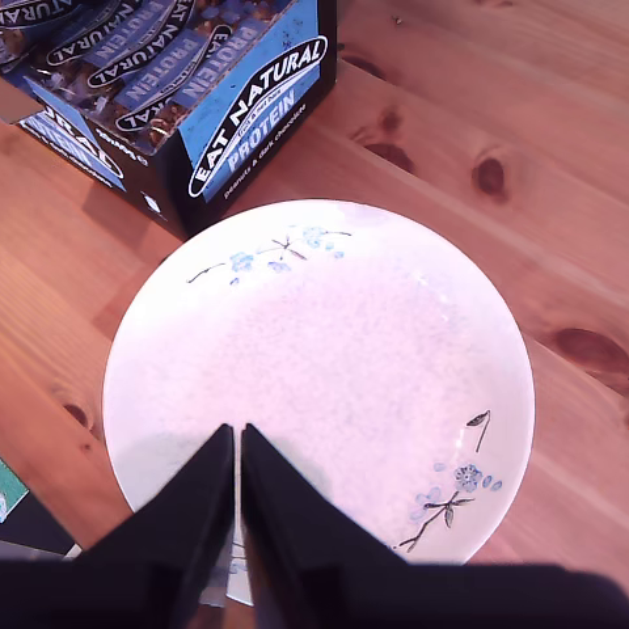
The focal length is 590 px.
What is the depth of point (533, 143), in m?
0.339
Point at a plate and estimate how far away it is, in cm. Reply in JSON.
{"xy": [328, 324], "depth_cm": 30.8}
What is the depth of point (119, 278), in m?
0.352
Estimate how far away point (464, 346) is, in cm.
28.4
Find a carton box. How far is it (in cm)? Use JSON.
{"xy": [261, 92], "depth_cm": 31.2}
